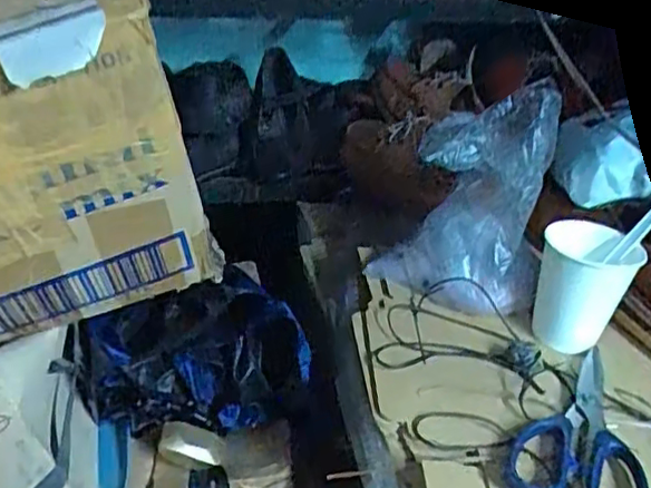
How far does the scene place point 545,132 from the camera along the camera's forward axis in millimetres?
527

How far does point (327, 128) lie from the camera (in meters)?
0.867

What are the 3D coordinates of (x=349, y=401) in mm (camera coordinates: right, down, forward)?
(17, 115, 502)

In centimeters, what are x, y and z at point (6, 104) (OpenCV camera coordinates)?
(-15.6, -6.9, 33.7)

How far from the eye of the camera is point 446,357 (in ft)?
1.701

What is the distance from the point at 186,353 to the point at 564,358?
294 millimetres

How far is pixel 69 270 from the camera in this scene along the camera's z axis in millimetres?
432

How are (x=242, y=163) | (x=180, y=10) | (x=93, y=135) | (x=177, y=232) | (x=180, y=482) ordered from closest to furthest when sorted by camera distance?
(x=93, y=135)
(x=177, y=232)
(x=180, y=482)
(x=180, y=10)
(x=242, y=163)

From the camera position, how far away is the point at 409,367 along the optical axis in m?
0.499

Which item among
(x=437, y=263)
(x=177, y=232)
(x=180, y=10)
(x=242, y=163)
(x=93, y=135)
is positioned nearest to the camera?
(x=93, y=135)

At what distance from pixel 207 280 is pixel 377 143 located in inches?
13.13

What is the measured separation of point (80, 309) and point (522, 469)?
0.305 metres

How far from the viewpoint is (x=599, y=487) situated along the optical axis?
412 millimetres

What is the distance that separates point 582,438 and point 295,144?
534 millimetres

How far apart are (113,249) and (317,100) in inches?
21.82

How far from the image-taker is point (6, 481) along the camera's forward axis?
1.441 feet

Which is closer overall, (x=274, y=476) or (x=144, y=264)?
(x=144, y=264)

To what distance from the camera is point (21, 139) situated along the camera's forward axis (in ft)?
1.161

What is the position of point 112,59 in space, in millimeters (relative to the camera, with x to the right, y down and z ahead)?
(-111, -96, 358)

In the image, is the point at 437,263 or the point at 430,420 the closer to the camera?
the point at 430,420

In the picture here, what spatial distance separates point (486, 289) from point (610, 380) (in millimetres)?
112

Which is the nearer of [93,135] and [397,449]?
[93,135]

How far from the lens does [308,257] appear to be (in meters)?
0.710
